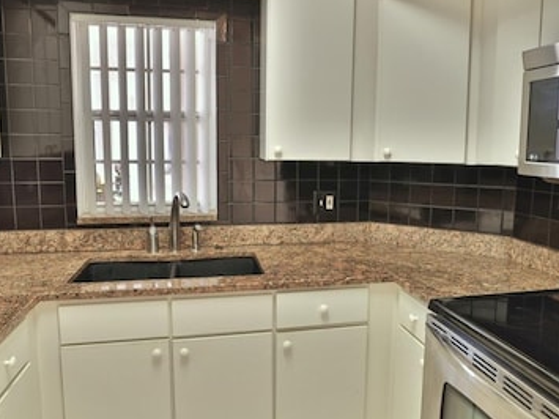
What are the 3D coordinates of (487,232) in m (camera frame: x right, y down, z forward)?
(1.00, 0.11, 2.25)

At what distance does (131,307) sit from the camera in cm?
181

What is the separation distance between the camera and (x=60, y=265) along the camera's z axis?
6.93 feet

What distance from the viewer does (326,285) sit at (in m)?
1.92

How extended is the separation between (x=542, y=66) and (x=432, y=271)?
2.91 feet

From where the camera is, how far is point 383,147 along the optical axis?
2.17m

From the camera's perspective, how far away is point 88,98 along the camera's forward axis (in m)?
2.32

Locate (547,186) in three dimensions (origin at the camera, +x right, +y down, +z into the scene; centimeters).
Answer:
(112, -10, 194)

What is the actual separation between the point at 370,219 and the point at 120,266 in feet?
4.17

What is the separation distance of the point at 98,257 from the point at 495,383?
1.73 m

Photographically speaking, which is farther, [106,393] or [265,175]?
[265,175]

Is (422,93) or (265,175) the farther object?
(265,175)

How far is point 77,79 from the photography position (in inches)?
90.2

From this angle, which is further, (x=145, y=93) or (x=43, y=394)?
(x=145, y=93)

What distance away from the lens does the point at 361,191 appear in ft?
8.39

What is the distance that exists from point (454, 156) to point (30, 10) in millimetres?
1990

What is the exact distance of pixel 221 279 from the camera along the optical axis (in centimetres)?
191

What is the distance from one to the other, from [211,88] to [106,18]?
0.56m

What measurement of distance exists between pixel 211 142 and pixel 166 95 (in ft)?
1.02

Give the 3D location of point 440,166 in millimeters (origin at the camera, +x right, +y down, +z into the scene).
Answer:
(801, -215, 2346)

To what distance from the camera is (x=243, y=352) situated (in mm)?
1910
